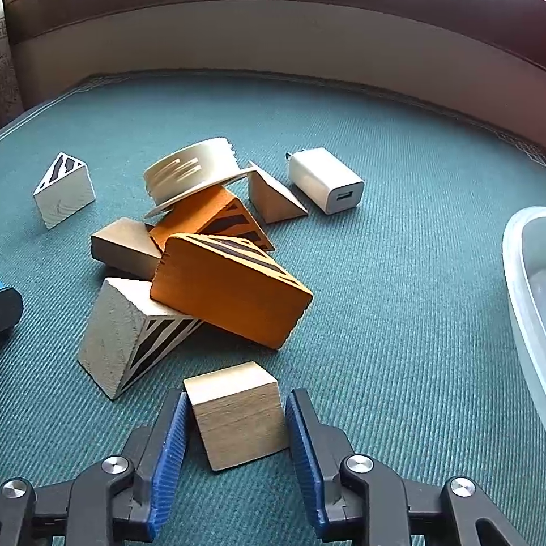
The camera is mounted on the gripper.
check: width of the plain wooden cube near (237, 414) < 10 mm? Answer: No.
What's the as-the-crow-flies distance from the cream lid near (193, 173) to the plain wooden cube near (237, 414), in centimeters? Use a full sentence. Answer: In the real scene, the cream lid near (193, 173) and the plain wooden cube near (237, 414) are separated by 11.1 cm, point to point.
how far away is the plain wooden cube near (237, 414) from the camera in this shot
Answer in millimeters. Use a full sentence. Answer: The z-distance from the camera to the plain wooden cube near (237, 414) is 112 mm.
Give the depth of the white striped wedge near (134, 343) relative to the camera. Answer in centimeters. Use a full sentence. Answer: From the viewpoint of this photo, the white striped wedge near (134, 343) is 12.4 cm away.
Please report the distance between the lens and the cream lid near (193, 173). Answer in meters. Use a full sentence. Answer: Relative to the camera, the cream lid near (193, 173) sits at a depth of 0.157 m.
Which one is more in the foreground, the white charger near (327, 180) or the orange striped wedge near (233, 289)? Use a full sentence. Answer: When the white charger near (327, 180) and the orange striped wedge near (233, 289) are compared by distance to the camera, the closer is the orange striped wedge.
